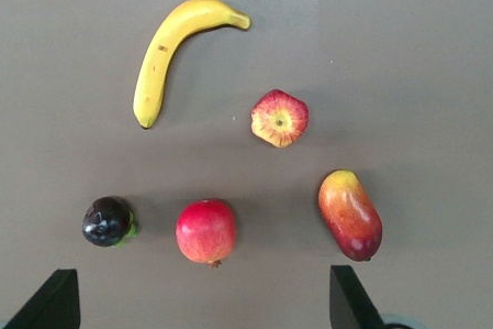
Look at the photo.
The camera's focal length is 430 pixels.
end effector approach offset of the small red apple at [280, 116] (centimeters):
33.0
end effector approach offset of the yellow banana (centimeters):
35.3
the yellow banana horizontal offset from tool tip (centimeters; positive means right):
-3.3
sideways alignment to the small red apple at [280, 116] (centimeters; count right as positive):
+6.3
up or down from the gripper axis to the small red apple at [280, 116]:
up
